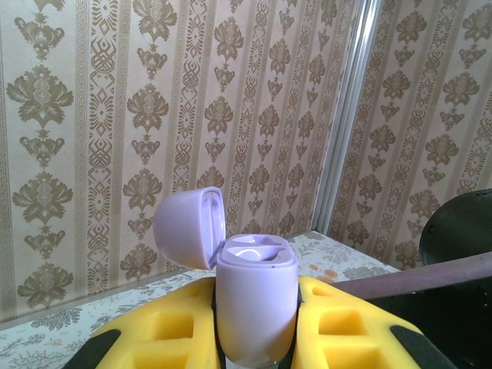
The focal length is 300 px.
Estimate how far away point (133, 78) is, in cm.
44.2
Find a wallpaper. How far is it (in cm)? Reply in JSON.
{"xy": [419, 153], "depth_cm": 72.7}
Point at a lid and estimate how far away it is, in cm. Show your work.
Location: (190, 217)
Opposite edges: (187, 190), (191, 267)
Apparent span = √((191 - 187)² + (267 - 190)²) = 77 px
Physical span ≈ 2.0 cm
Distance from the camera = focal length × physical span / apparent span = 300 × 2.0 / 77 = 7.8 cm
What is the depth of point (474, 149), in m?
0.648
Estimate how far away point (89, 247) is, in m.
0.469
